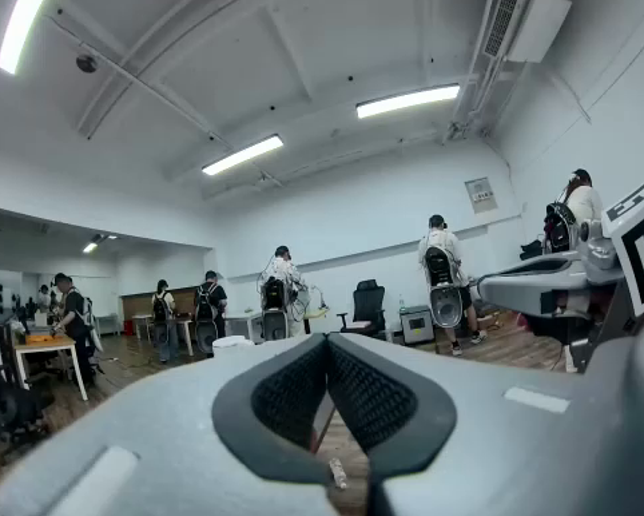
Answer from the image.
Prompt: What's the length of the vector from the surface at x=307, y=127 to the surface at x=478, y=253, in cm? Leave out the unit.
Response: 323.1

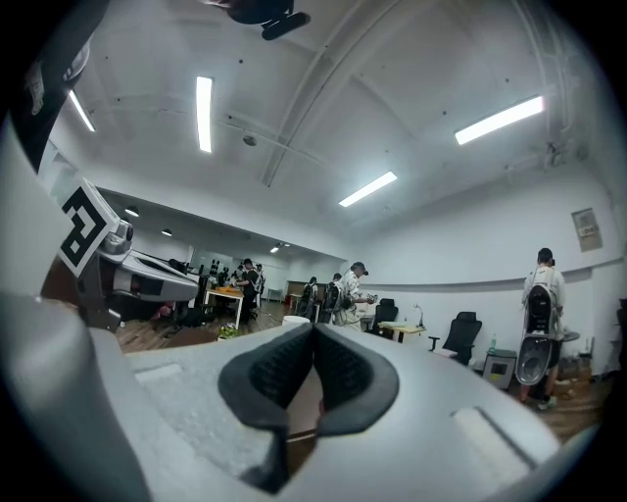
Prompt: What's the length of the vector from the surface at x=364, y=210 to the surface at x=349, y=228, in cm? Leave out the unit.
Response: 84.0

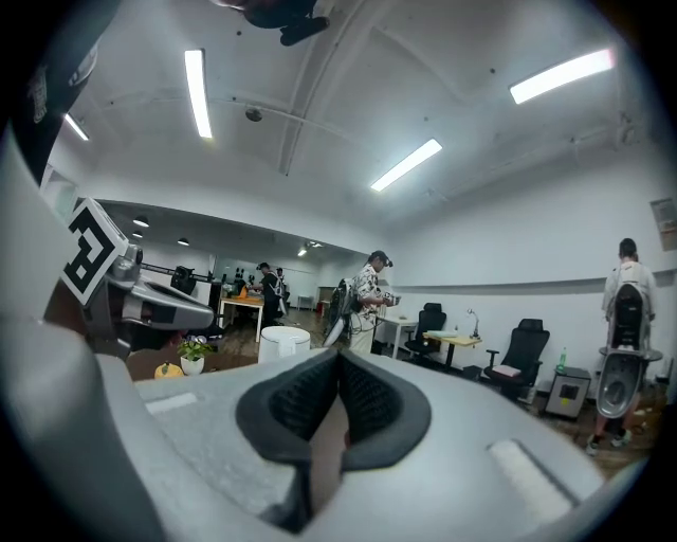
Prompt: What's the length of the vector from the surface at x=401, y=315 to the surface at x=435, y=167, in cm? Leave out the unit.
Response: 288.7

